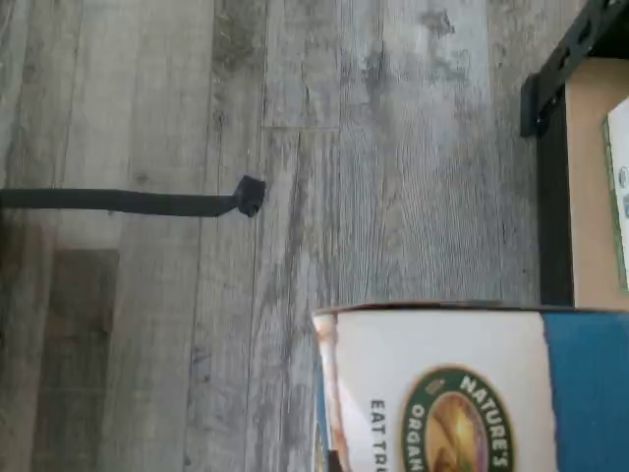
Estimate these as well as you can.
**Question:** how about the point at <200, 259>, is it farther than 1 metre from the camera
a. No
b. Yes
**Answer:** a

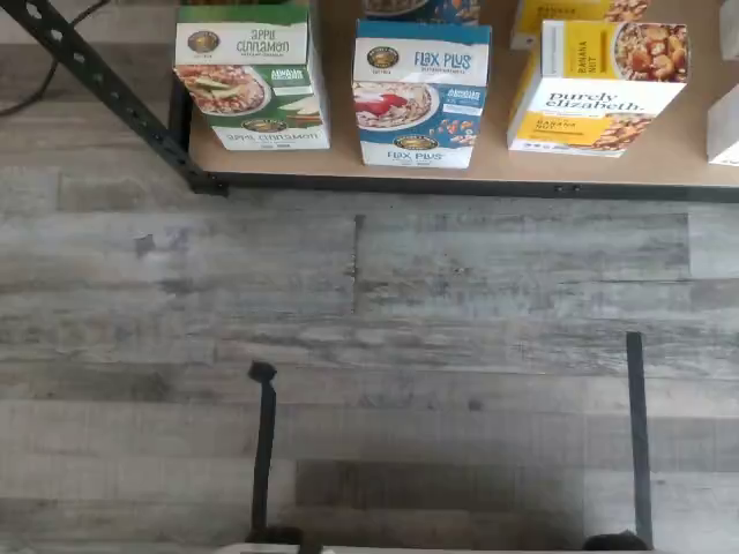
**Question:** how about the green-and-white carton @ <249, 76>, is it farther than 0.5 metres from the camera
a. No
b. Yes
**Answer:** b

